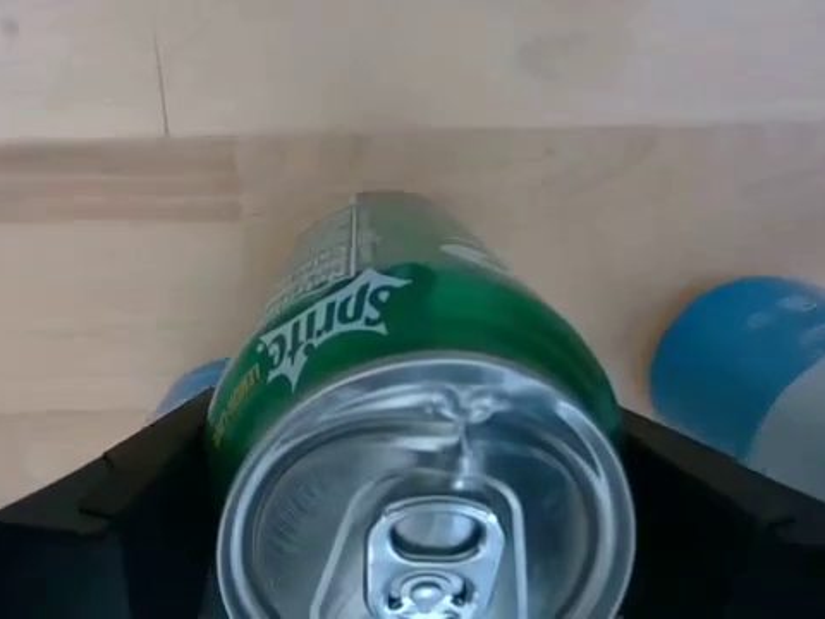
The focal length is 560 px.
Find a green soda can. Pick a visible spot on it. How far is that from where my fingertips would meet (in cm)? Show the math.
Where the fingertips would meet: pixel (405, 406), depth ≈ 10.9 cm
Green soda can: pixel (415, 413), depth ≈ 7.2 cm
Ahead = object depth - fingertip depth = 7.2 - 10.9 = -3.7 cm
Right of the fingertips ≈ -0.2 cm
Down from the fingertips ≈ -0.5 cm
Straight-line distance = sqrt(ahead^2 + right^2 + down^2) = sqrt((-3.7)^2 + (-0.2)^2 + (-0.5)^2) = 3.7 cm
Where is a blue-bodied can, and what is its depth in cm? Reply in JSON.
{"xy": [774, 367], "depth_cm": 14.3}
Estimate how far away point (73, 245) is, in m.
0.189
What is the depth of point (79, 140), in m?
0.178
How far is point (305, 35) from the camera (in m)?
0.170
